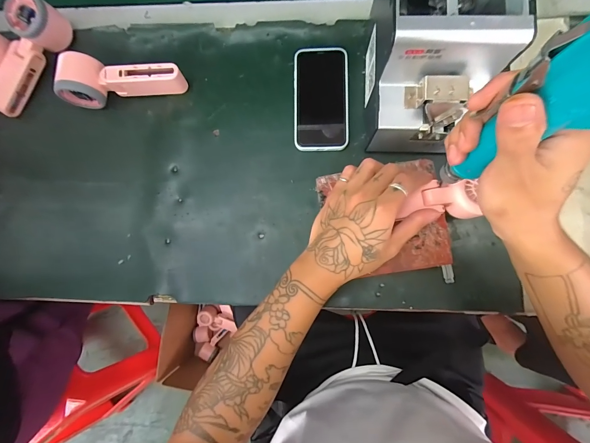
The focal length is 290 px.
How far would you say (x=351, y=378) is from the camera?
47.9 centimetres

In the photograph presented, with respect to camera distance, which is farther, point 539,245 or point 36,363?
point 36,363

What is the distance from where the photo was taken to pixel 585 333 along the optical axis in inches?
10.08

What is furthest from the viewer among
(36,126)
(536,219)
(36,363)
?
(36,363)

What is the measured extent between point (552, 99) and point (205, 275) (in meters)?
0.376

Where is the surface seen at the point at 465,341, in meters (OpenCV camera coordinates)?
(0.312, 0.219, 0.534)

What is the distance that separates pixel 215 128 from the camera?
42.5 centimetres

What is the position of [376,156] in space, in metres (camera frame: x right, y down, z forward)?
(0.113, -0.090, 0.404)

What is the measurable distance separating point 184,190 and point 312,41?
0.925ft

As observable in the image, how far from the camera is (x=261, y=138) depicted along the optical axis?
0.421m

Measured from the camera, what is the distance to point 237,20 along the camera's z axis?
0.428 meters

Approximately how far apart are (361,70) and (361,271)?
0.954ft

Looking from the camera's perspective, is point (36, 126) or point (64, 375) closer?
point (36, 126)

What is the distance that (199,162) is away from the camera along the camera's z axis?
42.2cm

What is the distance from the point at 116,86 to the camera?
1.340 feet

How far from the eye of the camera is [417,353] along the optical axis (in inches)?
21.21

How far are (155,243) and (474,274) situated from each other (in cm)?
44.0

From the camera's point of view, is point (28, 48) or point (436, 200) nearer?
point (436, 200)

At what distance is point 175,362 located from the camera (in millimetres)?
941

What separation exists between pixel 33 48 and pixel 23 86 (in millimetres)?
56

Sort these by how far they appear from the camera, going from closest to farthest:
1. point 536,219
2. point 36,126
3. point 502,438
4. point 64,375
point 536,219
point 36,126
point 64,375
point 502,438

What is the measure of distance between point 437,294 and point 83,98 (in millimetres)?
555

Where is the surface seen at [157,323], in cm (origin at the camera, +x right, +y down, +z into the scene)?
(-51.8, 38.3, 109.7)
